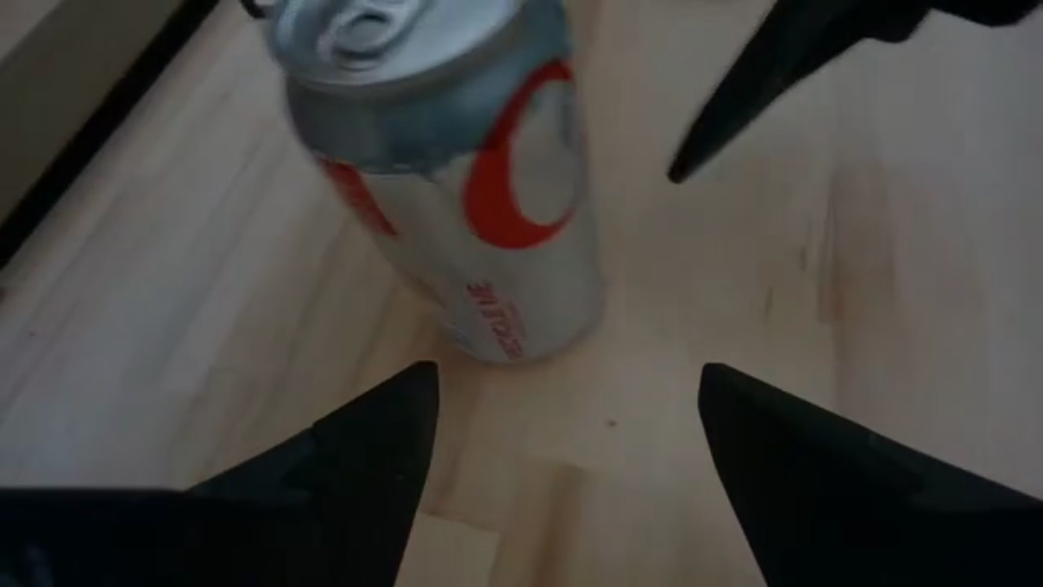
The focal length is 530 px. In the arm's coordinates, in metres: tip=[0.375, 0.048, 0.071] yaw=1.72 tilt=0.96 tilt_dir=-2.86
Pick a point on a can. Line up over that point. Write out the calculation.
Can: pixel (448, 180)
Where the gripper would land: (598, 482)
Offset right in the image ≈ -0.020 m
Offset up in the image ≈ 0.034 m
Image right, in the arm's axes = (cos(yaw), sin(yaw)) = (cos(1.72), sin(1.72)) = (-0.149, 0.989)
Image up, in the arm's axes = (-sin(yaw), cos(yaw)) = (-0.989, -0.149)
Move = offset right × image right + offset up × image up = -0.020 × (-0.149, 0.989) + 0.034 × (-0.989, -0.149) = (-0.031, -0.025) m
New position = tip + move = (0.375, 0.048) + (-0.031, -0.025) = (0.344, 0.023) m
Distance to move = √((-0.031)² + (-0.025)²) = 0.040 m
Already lined up (within 0.02 m)? 0.040 ≥ 0.02, so no
